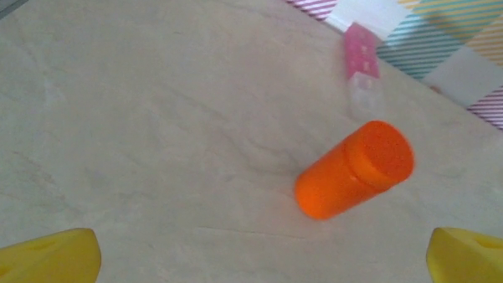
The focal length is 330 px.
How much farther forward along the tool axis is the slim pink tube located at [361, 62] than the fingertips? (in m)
Approximately 0.352 m.

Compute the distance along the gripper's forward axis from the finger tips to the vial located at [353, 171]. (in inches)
That'd be 5.4 in.

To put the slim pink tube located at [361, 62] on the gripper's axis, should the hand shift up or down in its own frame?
Move the gripper down.

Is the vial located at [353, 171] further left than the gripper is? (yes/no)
No

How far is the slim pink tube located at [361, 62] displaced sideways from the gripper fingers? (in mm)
About 133 mm to the right, I think.

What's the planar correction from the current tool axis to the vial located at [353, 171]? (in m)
You'd move 0.069 m to the right and 0.069 m down.

